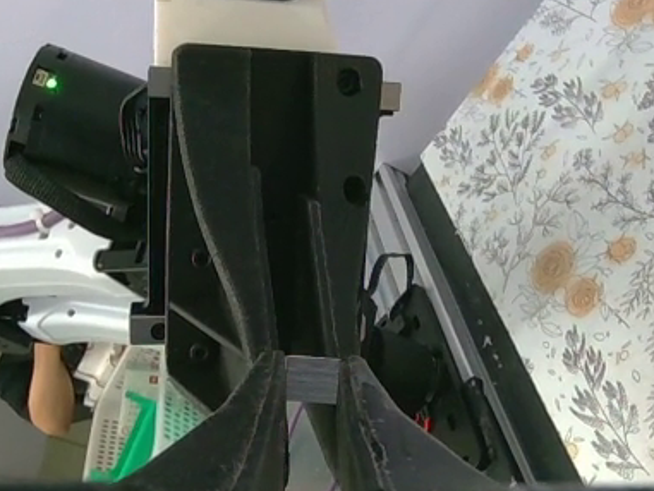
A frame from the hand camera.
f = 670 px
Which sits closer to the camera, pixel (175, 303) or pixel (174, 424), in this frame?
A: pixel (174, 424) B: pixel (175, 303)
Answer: B: pixel (175, 303)
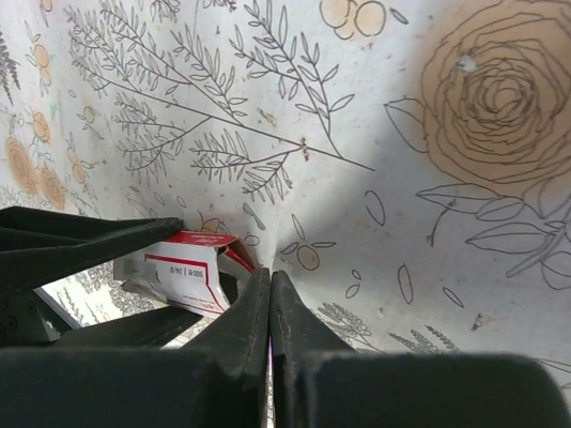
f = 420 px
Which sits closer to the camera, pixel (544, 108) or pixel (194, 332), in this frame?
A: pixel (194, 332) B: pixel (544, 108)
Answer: B: pixel (544, 108)
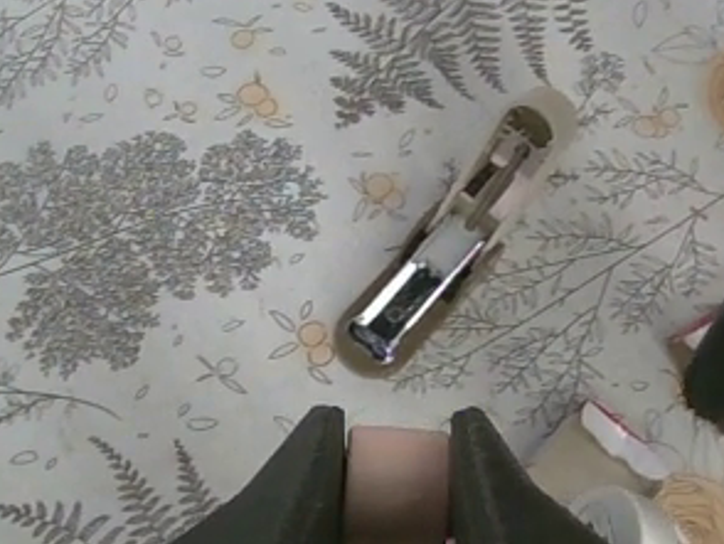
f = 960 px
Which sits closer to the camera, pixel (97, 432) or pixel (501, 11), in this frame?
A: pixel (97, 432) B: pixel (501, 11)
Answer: A: pixel (97, 432)
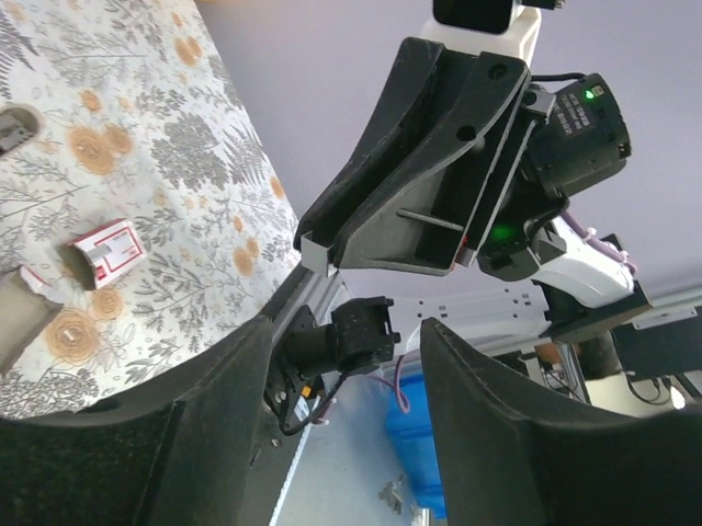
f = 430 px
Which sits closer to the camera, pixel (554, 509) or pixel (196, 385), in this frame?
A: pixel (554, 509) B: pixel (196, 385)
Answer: A: pixel (554, 509)
